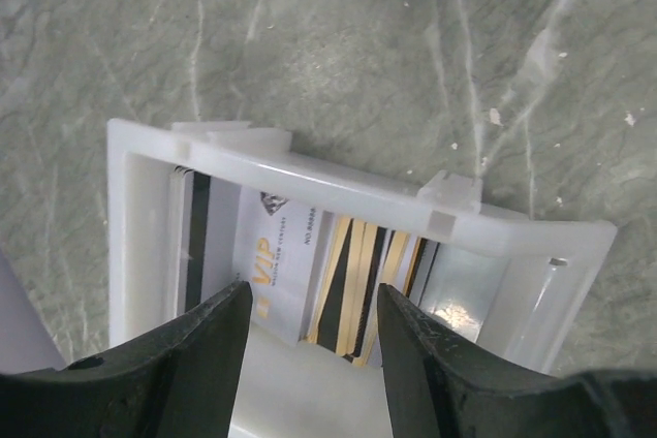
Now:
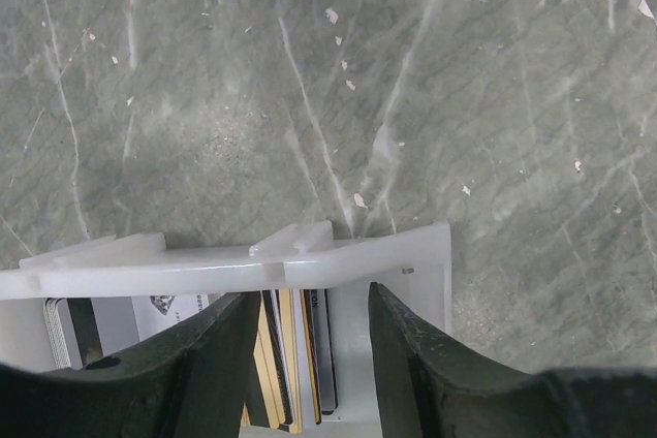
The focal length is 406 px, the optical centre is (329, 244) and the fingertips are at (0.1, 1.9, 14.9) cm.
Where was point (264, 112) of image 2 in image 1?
[408, 0]
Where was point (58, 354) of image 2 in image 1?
[170, 220]
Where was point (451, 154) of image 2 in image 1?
[623, 73]
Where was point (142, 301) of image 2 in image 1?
[250, 194]
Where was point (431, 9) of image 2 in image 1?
out of view
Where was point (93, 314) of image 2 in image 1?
[208, 194]
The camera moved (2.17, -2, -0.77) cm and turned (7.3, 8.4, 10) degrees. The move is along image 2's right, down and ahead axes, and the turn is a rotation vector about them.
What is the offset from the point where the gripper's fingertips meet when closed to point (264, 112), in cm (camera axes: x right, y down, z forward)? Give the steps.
In image 1: (408, 0)
Lens distortion: small
With the camera's turn undone = (408, 0) rotated by (-7.3, -8.4, -10) degrees = (309, 63)
Parallax in y = 63 - 112 = -49 px
Pixels from centre = 63 - 244 = -181 px
Depth = (focal length * move down - pixels from centre * move ahead) / parallax = (406 * (-2) - (-181) * (-0.77)) / (-49) = (-812 - 139.37) / (-49) = -951.37 / (-49) = 19.4 cm
Right of the camera = (x - centre x) * depth / focal length = (264 - 329) * 19.4 / 406 = -3.1 cm
Down from the camera = (y - centre y) * depth / focal length = (112 - 244) * 19.4 / 406 = -6.3 cm
Offset = (right, down, depth) - fingertips = (-3.1, -6.3, 19.4) - (0.1, 1.9, 14.9) = (-3.2, -8.2, 4.5) cm
Would closing now pinch that exact spot? no
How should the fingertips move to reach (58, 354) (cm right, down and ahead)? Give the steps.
In image 1: (170, 220)
Lens distortion: small
With the camera's turn undone = (170, 220) rotated by (-7.3, -8.4, -10) degrees = (99, 307)
Parallax in y = 307 - 354 = -47 px
Pixels from centre = 307 - 244 = 63 px
Depth = (focal length * move down - pixels from centre * move ahead) / parallax = (406 * (-2) - 63 * (-0.77)) / (-47) = (-812 - (-48.51)) / (-47) = -763.49 / (-47) = 16.2 cm
Right of the camera: about -11.0 cm
Down from the camera: about 4.5 cm
Offset = (right, down, depth) - fingertips = (-11.0, 4.5, 16.2) - (0.1, 1.9, 14.9) = (-11.1, 2.6, 1.3) cm
Would closing now pinch that exact spot? no
